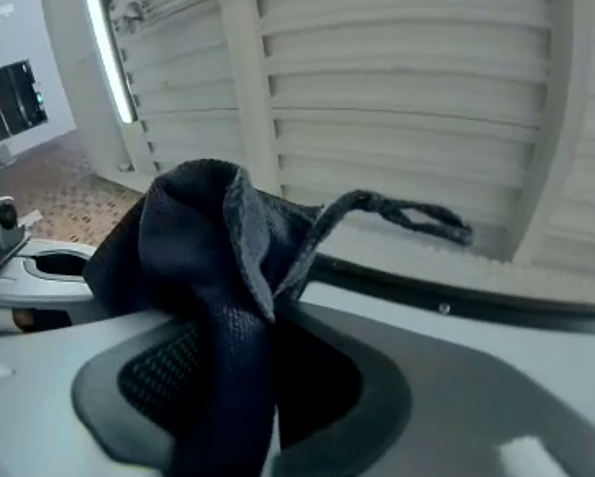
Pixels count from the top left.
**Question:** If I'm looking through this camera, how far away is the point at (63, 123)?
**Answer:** Approximately 3.45 m

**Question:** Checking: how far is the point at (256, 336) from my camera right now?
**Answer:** Approximately 0.09 m

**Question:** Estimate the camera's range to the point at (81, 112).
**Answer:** Approximately 1.58 m

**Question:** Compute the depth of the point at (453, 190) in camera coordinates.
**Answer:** Approximately 1.13 m

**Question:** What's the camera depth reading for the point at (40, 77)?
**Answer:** Approximately 2.82 m

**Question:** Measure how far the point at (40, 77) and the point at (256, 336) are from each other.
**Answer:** Approximately 6.97 m

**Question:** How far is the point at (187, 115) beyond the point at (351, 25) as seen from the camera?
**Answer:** Approximately 0.69 m

